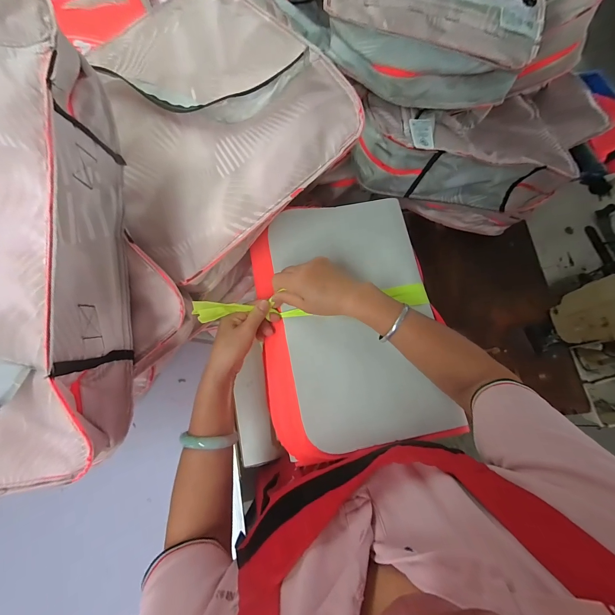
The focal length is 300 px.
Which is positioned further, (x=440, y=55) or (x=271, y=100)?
(x=440, y=55)

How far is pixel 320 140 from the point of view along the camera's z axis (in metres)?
0.403

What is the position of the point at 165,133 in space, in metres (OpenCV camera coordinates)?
(-0.217, -0.267, 0.463)

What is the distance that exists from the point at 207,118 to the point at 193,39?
147 millimetres

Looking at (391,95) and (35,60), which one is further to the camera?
(391,95)

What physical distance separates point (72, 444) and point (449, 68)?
75.6cm

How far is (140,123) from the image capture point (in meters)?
0.460

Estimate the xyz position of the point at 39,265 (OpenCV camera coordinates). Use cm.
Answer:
(-23.8, -3.7, 26.7)

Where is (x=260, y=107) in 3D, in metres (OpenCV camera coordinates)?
(-0.067, -0.284, 0.430)

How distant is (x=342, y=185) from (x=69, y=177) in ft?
1.630

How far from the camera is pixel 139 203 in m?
0.450

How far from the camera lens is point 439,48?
0.489m

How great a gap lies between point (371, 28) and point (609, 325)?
56.8 centimetres

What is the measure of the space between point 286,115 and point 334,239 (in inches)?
7.43

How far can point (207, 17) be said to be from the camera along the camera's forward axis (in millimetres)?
480

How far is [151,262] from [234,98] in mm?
256

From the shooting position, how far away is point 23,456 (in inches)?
11.90

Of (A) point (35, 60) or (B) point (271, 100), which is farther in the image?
(B) point (271, 100)

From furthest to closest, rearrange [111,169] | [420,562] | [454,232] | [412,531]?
[454,232] → [111,169] → [412,531] → [420,562]

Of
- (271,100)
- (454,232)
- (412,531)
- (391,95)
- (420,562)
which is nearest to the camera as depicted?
(420,562)

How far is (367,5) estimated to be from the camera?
50.8cm

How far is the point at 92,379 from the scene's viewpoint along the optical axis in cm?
33.2

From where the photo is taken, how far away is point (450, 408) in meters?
0.416
